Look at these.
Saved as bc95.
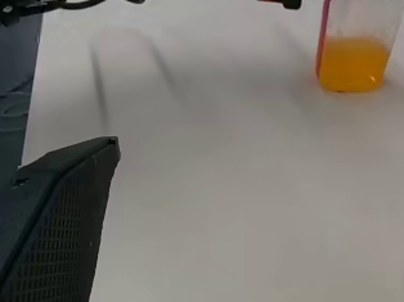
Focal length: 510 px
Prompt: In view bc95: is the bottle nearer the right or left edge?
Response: right

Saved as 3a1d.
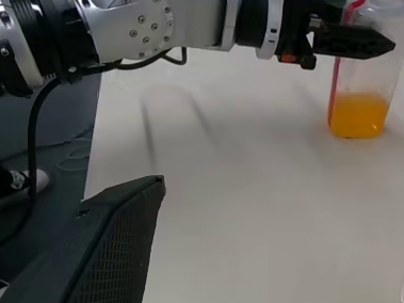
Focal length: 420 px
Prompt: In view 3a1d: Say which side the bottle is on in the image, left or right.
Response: right

